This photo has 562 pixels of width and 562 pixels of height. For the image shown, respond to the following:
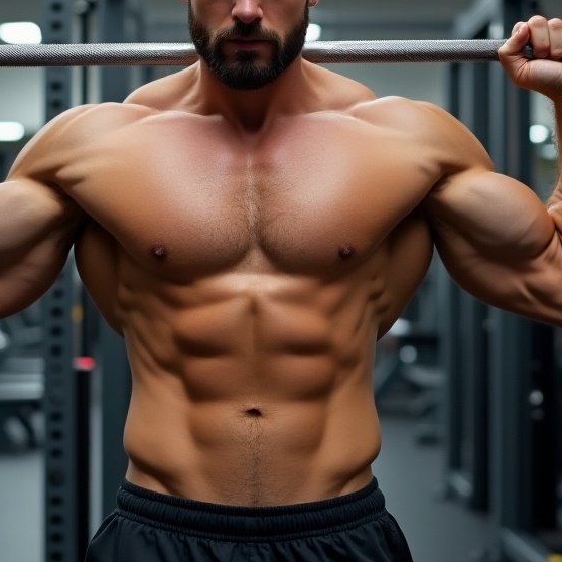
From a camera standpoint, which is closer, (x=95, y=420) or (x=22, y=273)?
(x=22, y=273)

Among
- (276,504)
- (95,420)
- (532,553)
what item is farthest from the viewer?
(95,420)

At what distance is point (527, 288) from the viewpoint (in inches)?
53.8

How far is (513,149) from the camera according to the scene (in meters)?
3.62

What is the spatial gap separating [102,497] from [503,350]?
1.37 meters

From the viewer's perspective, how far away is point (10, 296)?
1.33 m

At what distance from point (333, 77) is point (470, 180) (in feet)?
0.81

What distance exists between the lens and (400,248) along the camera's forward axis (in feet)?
4.52

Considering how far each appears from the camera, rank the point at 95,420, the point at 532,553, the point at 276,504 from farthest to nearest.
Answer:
1. the point at 95,420
2. the point at 532,553
3. the point at 276,504

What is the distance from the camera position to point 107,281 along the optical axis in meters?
1.36

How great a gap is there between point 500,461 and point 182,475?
2.60 metres

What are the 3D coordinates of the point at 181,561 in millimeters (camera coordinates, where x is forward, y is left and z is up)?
(1240, 113, -318)

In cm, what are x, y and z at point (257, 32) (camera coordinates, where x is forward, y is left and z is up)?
(123, 3, 28)

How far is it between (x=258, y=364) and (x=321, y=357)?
0.25 ft

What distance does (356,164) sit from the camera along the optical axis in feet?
4.32

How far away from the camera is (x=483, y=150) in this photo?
1.40 metres

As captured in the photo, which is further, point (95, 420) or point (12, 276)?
point (95, 420)

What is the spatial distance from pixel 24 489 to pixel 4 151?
28.1 ft

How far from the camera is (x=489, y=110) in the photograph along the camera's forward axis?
3.89 meters

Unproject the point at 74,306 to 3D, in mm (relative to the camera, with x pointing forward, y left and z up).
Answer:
(2503, 478, -59)

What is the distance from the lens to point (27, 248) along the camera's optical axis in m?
1.33

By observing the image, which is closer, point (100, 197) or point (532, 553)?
point (100, 197)

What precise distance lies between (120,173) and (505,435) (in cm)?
261
